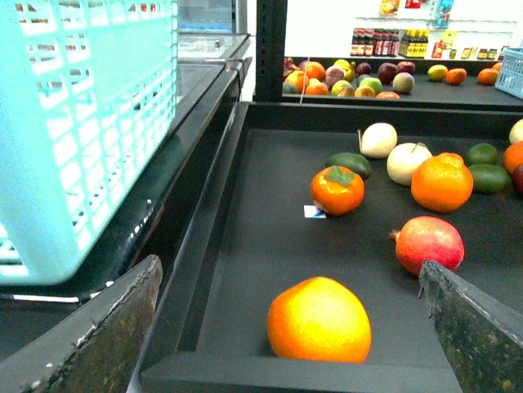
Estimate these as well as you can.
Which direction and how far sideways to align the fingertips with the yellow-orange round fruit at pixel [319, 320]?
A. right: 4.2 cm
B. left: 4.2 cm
A
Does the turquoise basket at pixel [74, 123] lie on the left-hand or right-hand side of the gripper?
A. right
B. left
B
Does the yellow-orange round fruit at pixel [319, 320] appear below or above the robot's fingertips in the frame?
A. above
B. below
B
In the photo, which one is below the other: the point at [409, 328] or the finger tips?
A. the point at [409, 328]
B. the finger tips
A
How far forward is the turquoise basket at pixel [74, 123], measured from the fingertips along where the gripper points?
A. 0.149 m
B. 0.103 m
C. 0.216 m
B
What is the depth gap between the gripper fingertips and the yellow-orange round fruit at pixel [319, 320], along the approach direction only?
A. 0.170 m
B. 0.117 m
B
